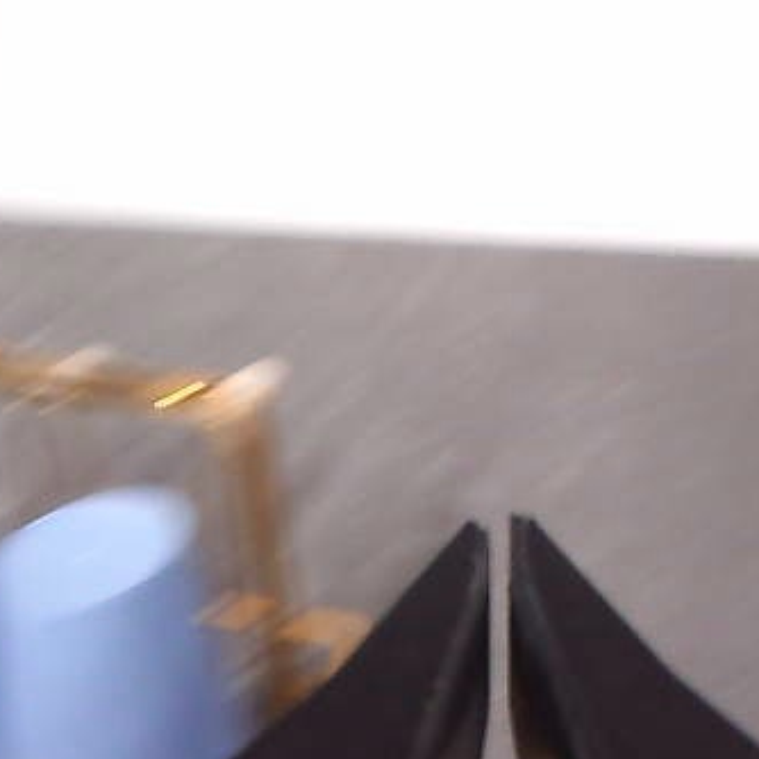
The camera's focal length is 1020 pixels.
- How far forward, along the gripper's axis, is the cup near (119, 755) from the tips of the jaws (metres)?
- 0.100 metres from the fingertips.
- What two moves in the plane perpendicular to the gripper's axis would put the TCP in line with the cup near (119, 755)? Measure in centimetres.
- Move 9.6 centimetres left and 12.9 centimetres down.
